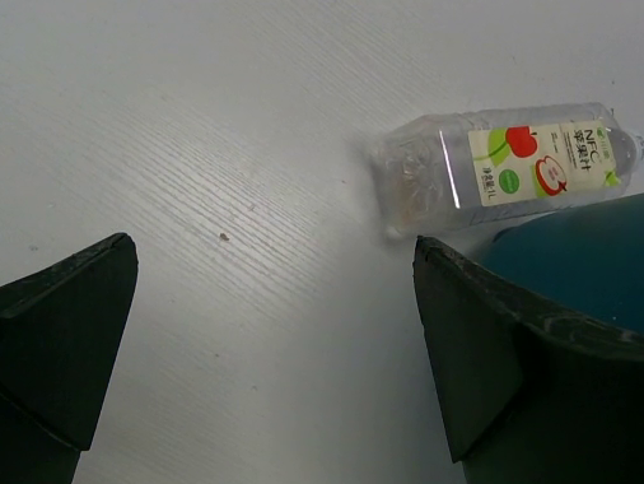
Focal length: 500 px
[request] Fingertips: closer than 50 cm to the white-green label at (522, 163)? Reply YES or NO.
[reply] YES.
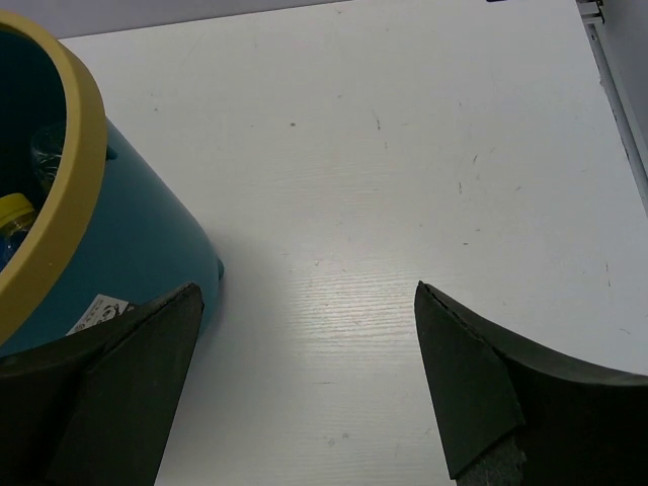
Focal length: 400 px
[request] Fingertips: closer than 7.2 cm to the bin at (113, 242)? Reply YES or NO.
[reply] NO.
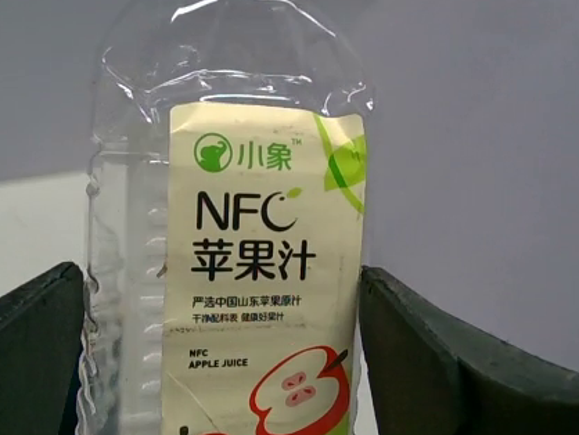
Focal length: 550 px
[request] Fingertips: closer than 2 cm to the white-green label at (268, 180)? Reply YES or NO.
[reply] NO.
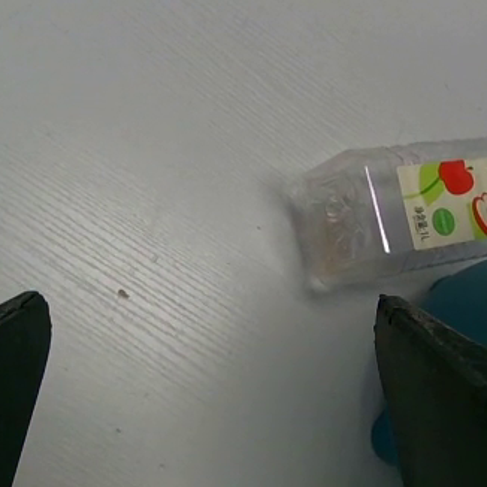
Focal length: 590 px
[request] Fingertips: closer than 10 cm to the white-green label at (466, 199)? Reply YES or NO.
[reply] NO.
